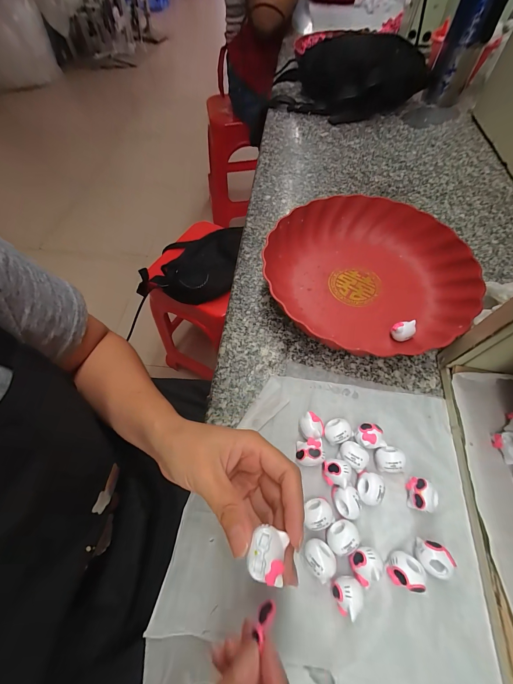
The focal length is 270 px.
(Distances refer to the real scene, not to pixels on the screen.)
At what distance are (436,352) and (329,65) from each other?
2.039 ft

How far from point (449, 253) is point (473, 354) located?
0.502 ft

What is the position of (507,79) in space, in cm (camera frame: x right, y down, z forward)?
(46.6, -48.8, 50.1)

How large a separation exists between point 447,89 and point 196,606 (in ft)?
3.104

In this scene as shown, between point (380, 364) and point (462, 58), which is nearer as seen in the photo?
point (380, 364)

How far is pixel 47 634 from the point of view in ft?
0.595

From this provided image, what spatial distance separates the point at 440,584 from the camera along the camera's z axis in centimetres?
20.8

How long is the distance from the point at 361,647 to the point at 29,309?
0.348 meters

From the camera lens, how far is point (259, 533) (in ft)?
0.503

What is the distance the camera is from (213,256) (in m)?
0.664

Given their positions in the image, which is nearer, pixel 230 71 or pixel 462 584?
pixel 462 584

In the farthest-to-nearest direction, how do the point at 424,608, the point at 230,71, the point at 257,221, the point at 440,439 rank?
the point at 230,71 > the point at 257,221 > the point at 440,439 > the point at 424,608

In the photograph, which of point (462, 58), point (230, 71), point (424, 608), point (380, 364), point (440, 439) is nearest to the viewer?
point (424, 608)

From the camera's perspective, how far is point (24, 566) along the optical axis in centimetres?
17.6

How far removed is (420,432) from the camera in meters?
0.263

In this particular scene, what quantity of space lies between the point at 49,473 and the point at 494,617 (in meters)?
0.336

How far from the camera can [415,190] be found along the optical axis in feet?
1.508

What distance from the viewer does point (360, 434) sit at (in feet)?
0.811

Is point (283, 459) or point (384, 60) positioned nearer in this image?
point (283, 459)

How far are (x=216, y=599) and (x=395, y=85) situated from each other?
84.7 cm

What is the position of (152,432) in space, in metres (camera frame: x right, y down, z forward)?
(-0.081, 0.071, 0.211)

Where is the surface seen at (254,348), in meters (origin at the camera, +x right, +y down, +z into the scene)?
(-0.002, 0.008, 0.317)

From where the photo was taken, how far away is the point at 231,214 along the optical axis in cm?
164.1
